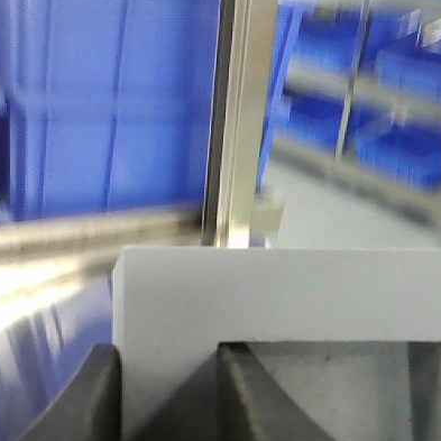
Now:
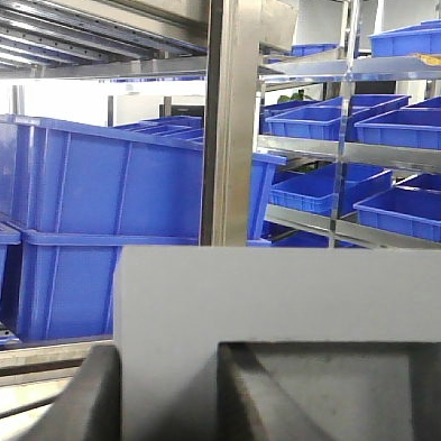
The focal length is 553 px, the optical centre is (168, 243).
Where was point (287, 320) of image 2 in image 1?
moved
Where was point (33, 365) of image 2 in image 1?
[29, 247]
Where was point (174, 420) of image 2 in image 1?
moved
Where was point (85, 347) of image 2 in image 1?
[86, 225]
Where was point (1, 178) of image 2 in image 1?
out of view
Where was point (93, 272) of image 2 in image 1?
[92, 142]
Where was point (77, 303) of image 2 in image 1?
[76, 177]
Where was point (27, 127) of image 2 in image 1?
out of view
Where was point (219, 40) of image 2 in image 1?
out of view
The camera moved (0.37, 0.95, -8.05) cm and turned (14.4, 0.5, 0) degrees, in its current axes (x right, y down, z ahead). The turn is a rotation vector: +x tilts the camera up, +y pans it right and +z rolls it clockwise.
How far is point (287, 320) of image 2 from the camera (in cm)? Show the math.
Same point in image 1: it moved, so can't triangulate
Depth ≈ 11.4 cm
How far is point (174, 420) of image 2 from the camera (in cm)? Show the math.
Same point in image 1: it moved, so can't triangulate
Depth ≈ 10.9 cm
